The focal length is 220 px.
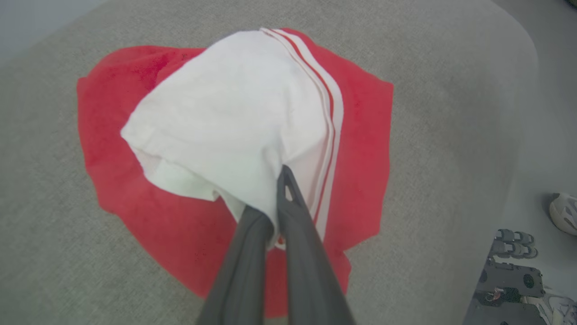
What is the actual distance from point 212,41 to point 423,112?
22.6 cm

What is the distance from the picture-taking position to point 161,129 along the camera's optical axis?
0.123m

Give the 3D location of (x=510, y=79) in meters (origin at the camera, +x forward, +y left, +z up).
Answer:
(0.263, -0.285, 0.097)

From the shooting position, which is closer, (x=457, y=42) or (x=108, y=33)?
(x=108, y=33)

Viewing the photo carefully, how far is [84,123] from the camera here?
14.1 cm

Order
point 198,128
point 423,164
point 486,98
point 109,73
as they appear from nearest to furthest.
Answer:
point 198,128
point 109,73
point 423,164
point 486,98

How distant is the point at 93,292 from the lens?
0.133 m

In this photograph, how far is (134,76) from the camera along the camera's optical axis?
151mm

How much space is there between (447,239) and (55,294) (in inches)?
11.58

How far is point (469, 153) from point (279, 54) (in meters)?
0.216

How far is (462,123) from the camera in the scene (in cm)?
22.9

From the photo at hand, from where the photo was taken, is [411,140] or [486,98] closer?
[411,140]

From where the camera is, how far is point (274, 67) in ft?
0.429

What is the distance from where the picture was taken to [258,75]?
12.9 centimetres

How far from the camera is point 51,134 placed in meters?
0.169

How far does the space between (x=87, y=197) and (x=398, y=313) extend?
9.64 inches

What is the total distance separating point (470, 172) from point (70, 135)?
0.361 m

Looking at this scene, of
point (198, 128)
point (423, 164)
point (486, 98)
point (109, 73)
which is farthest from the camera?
point (486, 98)

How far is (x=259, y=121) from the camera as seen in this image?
0.118 meters

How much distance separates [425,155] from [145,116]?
230 millimetres

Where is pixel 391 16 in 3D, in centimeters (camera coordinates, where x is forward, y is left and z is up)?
(26.7, -13.0, 17.3)

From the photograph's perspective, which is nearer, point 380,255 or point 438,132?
point 380,255

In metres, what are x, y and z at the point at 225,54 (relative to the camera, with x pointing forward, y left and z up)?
(0.135, 0.038, 0.062)
